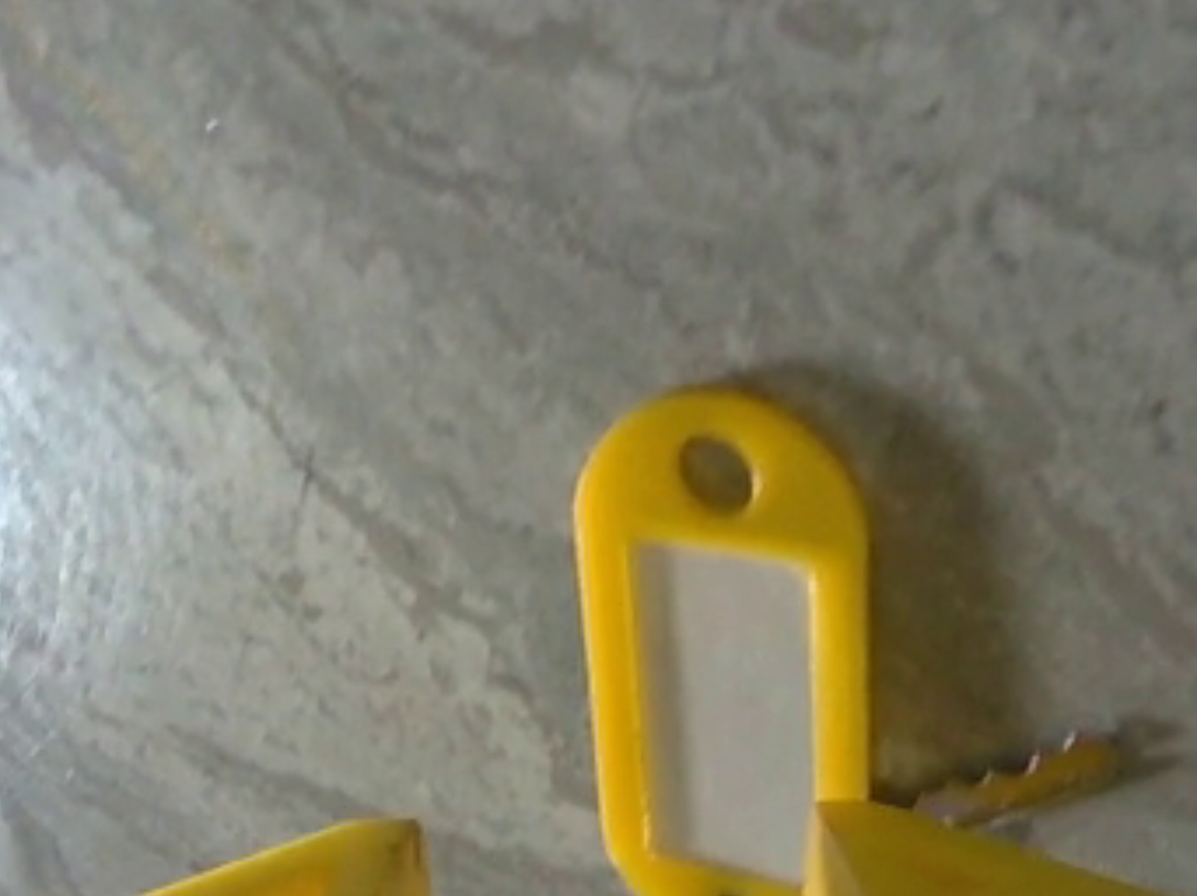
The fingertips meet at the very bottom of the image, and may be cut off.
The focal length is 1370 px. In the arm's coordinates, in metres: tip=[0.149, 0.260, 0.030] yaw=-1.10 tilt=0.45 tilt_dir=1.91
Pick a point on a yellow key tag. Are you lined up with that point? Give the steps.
Yellow key tag: at (722, 656)
Where the gripper would land: (712, 729)
Error right in the picture: about 0.000 m
Error up in the picture: about 0.007 m
Picture right, in the arm's axes = (cos(yaw), sin(yaw)) = (cos(-1.10), sin(-1.10)) = (0.454, -0.891)
Picture up, in the arm's axes = (-sin(yaw), cos(yaw)) = (0.891, 0.454)
Move = error right * picture right + error up * picture up = 0.000 * (0.454, -0.891) + 0.007 * (0.891, 0.454) = (0.006, 0.003) m
Target = tip + move = (0.149, 0.260) + (0.006, 0.003) = (0.155, 0.263) m
Distance to move = sqrt(0.006^2 + 0.003^2) = 0.007 m
Lined up (within 0.02 m)? 0.007 < 0.02, so yes
